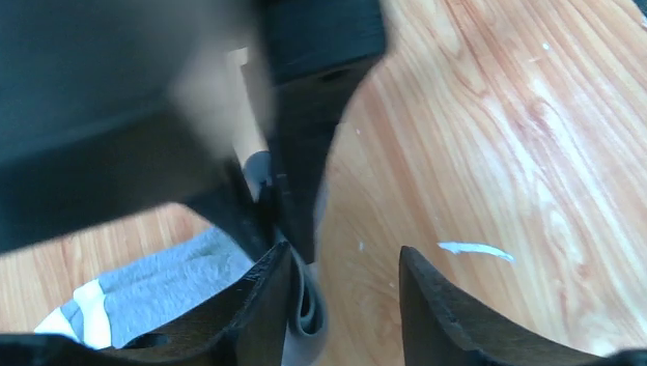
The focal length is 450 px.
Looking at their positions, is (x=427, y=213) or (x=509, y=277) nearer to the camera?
(x=509, y=277)

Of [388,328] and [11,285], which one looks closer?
[388,328]

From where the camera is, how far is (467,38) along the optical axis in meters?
0.224

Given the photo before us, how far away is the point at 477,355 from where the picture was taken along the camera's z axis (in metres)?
0.064

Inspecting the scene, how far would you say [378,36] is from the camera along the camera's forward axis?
0.071m

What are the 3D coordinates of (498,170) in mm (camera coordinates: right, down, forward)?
(81, -6, 203)

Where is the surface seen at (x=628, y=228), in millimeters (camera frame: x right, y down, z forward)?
(126, 19, 175)

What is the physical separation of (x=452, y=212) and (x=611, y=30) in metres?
0.107

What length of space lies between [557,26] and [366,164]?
11.1 centimetres

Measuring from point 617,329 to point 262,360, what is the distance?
15.1 centimetres

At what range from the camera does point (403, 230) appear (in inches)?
8.56

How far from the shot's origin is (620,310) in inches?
6.70

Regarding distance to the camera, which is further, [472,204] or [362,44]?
[472,204]

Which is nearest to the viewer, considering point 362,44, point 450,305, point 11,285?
point 362,44

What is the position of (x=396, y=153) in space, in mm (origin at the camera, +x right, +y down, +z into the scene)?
(37, -15, 228)

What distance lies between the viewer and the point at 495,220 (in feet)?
0.654

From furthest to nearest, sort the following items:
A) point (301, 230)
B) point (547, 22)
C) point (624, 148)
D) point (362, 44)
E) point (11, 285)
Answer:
1. point (11, 285)
2. point (547, 22)
3. point (624, 148)
4. point (301, 230)
5. point (362, 44)

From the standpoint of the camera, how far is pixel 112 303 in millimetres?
256

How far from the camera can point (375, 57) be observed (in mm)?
72

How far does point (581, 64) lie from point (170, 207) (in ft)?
0.792

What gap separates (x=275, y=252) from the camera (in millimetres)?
133

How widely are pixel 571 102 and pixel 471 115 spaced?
0.044 meters

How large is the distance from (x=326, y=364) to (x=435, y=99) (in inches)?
5.67
